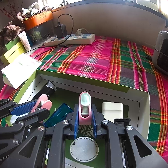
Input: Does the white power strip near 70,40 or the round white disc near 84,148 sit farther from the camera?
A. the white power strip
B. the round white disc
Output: A
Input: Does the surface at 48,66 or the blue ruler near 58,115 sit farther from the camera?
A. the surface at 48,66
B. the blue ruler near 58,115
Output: A
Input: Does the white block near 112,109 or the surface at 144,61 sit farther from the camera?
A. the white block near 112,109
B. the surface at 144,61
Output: B
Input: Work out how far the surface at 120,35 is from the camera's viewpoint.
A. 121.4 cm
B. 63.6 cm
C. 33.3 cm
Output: C
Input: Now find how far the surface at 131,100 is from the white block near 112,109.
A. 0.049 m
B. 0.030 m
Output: A
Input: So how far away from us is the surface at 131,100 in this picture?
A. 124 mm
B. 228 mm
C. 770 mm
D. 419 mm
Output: A
